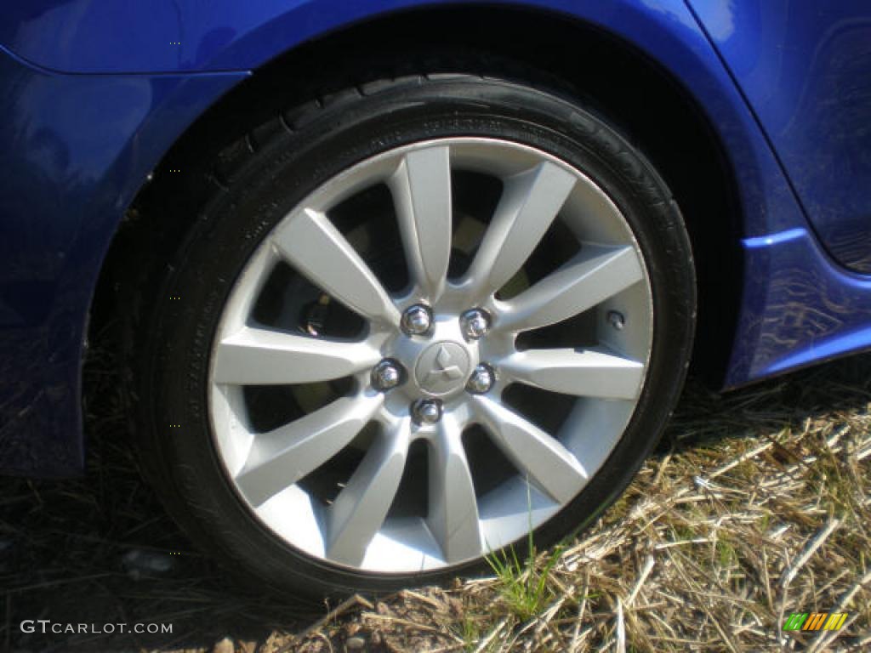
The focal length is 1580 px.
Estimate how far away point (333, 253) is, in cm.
154.9
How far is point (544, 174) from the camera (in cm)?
158.4
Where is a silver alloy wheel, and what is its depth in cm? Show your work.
Position in the image: (435, 360)
Edges: (261, 520), (613, 204)
Size in pixels = sqrt((613 - 261)**2 + (520 - 204)**2) = 473 px
True size ~ 49.6 cm
Distance from the camera = focal length * true size / size in pixels = 1580 * 49.6 / 473 = 165.7 cm
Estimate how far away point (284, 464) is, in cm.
162.2
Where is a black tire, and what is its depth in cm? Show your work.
Position in the image: (272, 195)
Edges: (137, 423), (638, 152)
Size in pixels = sqrt((638 - 137)**2 + (423 - 152)**2) = 570 px
True size ~ 55.9 cm
Distance from the camera = focal length * true size / size in pixels = 1580 * 55.9 / 570 = 155.0 cm
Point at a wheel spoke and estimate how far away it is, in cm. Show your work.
Position in the image: (286, 358)
Edges: (214, 358), (378, 358)
Size in pixels = 378 - 214 = 164 px
True size ~ 16.4 cm
Distance from the camera = focal length * true size / size in pixels = 1580 * 16.4 / 164 = 158.0 cm
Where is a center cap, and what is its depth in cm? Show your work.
Position in the image: (442, 368)
Edges: (418, 387), (465, 350)
Size in pixels = sqrt((465 - 418)**2 + (387 - 350)**2) = 60 px
True size ~ 6.2 cm
Distance from the camera = focal length * true size / size in pixels = 1580 * 6.2 / 60 = 163.3 cm
